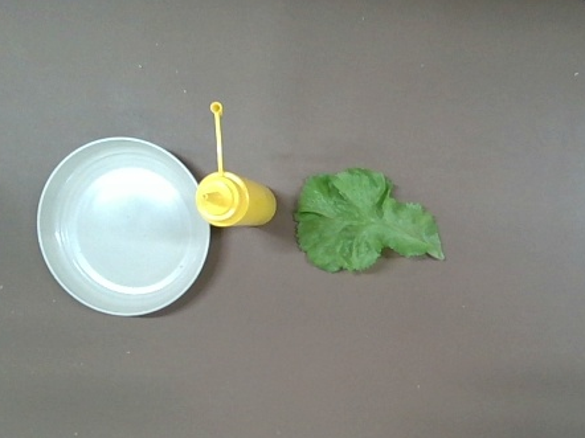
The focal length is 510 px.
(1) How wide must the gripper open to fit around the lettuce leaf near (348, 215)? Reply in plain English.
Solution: The lettuce leaf near (348, 215) measures 14.3 centimetres across.
